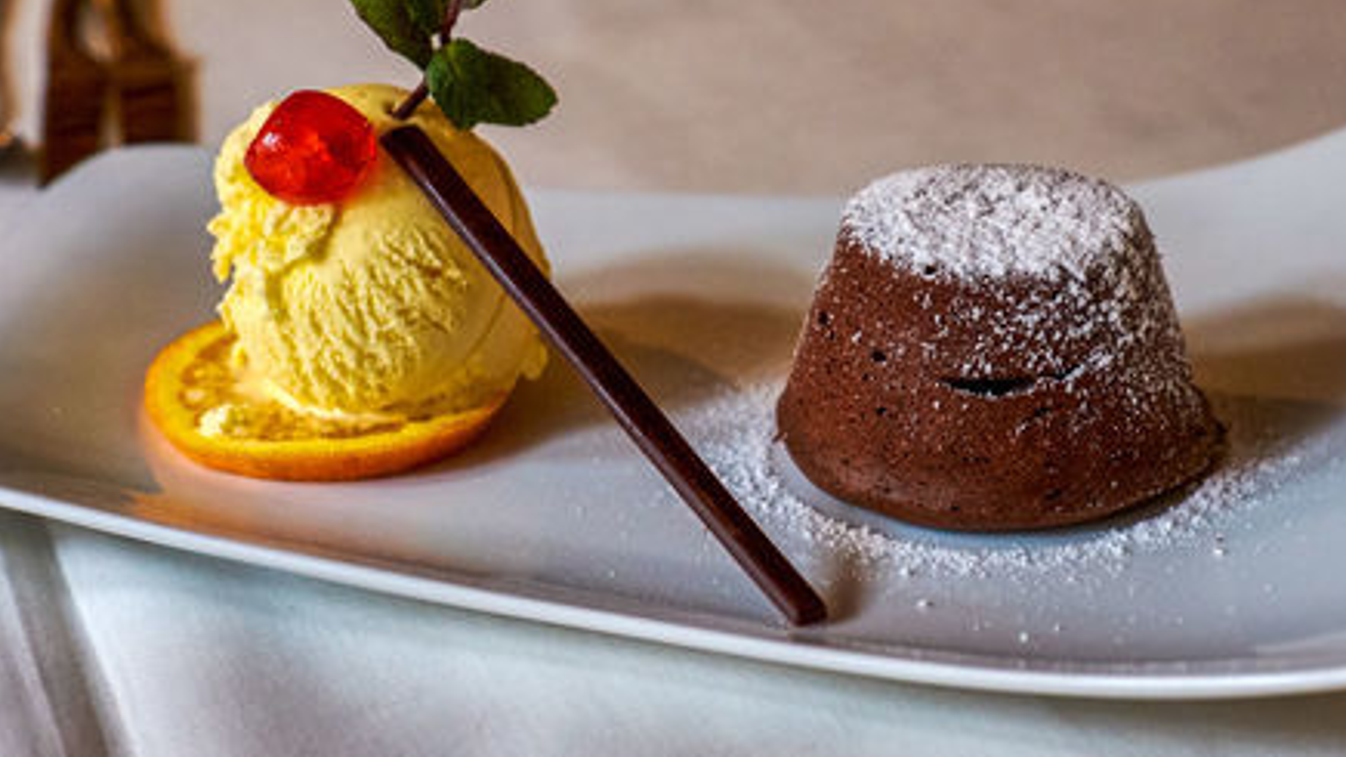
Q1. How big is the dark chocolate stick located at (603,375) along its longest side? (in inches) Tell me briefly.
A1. I'd say 3.9 inches.

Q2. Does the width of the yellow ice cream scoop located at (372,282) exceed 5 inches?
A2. nope

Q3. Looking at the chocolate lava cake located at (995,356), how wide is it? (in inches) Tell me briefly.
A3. 2.6 inches wide.

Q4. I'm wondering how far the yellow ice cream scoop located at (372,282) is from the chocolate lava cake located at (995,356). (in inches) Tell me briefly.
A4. Estimated: 4.1 inches.

